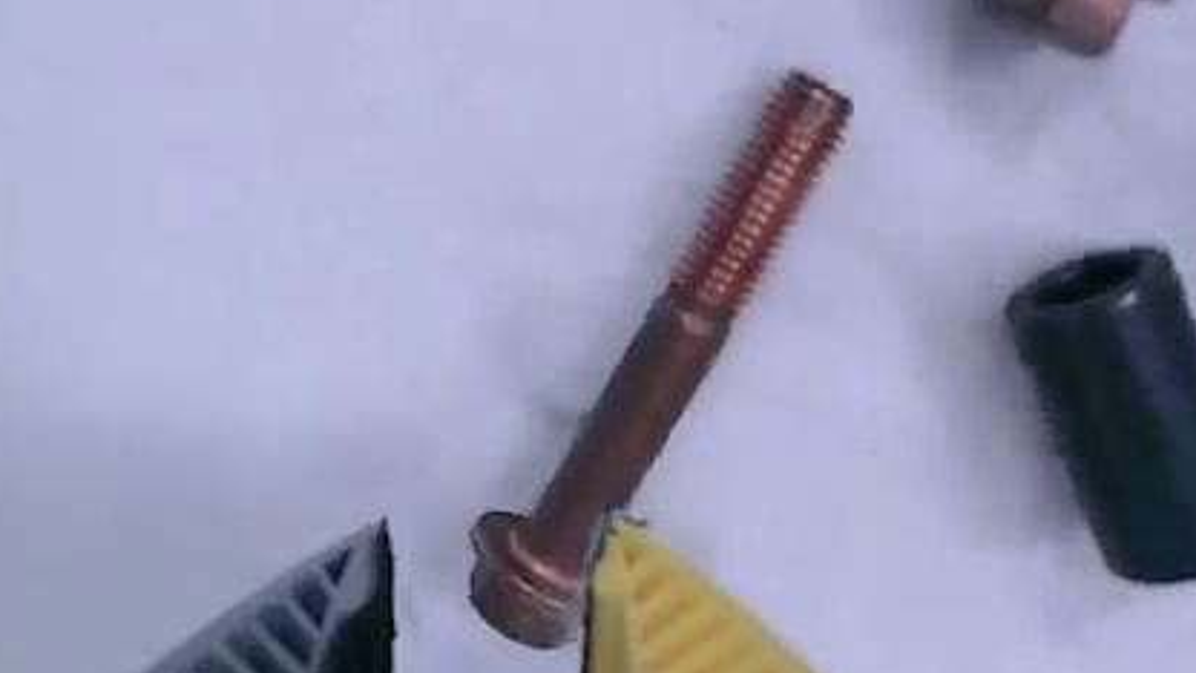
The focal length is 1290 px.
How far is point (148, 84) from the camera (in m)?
0.161
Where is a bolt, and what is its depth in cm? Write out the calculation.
Location: (674, 332)
Edges: (497, 629), (799, 73)
Size in pixels = √((799 - 497)² + (629 - 73)²) = 633 px
Real size ≈ 7.5 cm
Distance from the camera = focal length · real size / size in pixels = 1290 · 7.5 / 633 = 15.3 cm
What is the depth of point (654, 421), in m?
0.154
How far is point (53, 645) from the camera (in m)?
0.190
